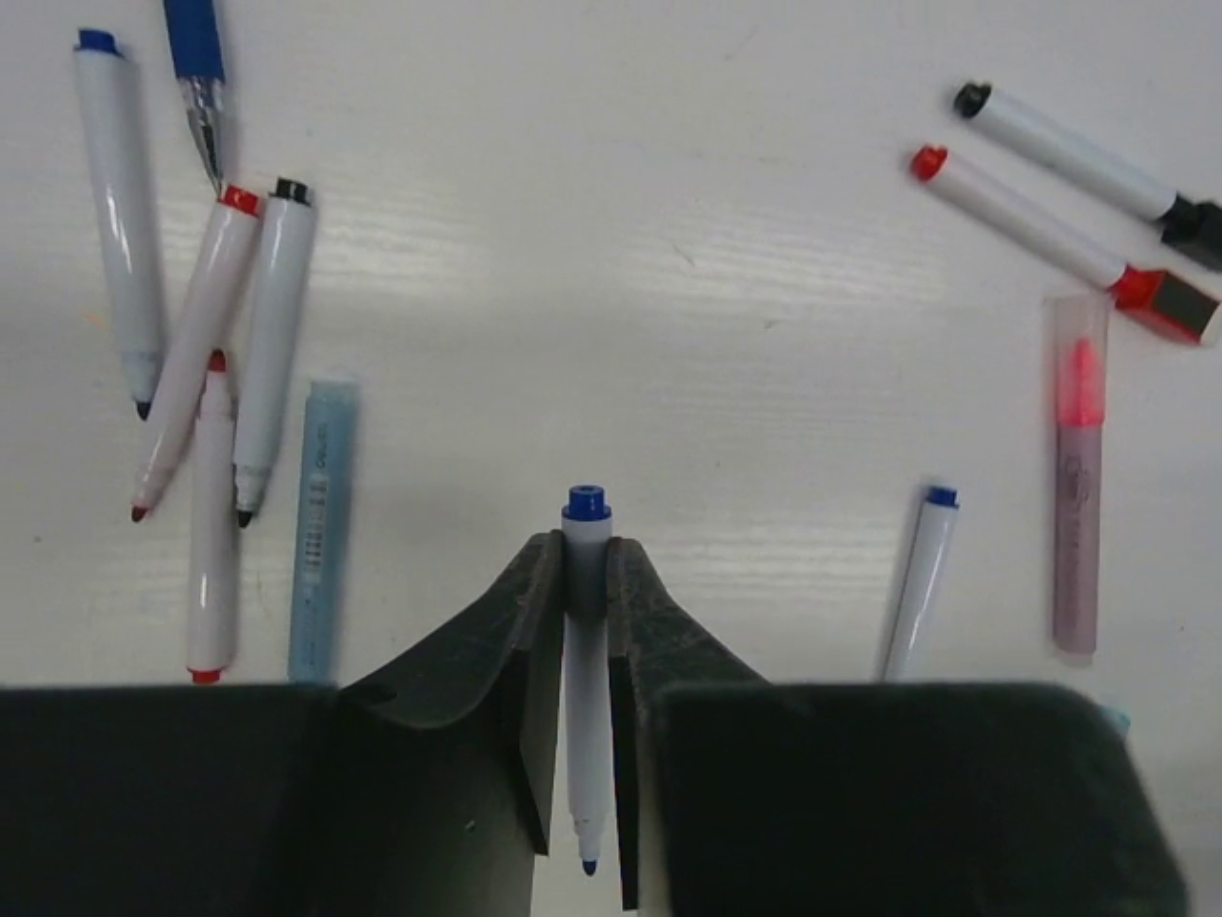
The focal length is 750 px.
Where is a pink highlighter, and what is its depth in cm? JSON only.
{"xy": [1079, 316], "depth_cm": 22.2}
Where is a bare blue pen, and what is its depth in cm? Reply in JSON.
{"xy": [197, 71], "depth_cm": 16.9}
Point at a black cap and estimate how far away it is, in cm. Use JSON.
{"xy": [291, 190], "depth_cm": 17.8}
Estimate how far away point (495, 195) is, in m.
0.191
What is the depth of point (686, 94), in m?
0.194
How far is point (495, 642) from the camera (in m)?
0.090
